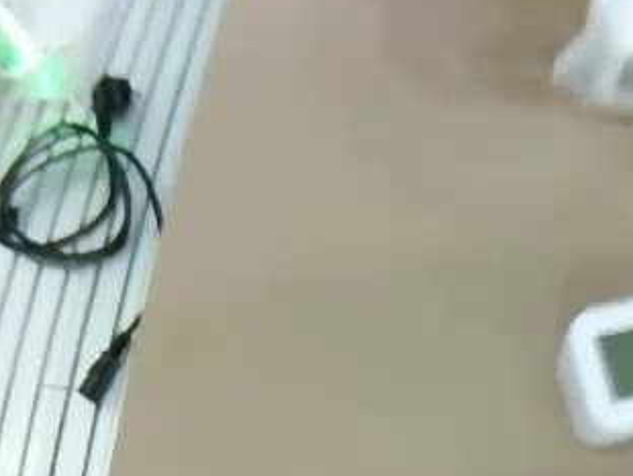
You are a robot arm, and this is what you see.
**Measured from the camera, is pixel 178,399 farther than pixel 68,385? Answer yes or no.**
no

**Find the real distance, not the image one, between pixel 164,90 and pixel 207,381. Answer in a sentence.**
It comes to 374 mm.

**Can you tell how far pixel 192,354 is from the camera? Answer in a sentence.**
It's roughly 461 mm from the lens.

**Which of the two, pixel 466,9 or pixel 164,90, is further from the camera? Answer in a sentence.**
Pixel 164,90, it's more distant.

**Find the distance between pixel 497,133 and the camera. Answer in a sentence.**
The camera is 507 mm from pixel 497,133.

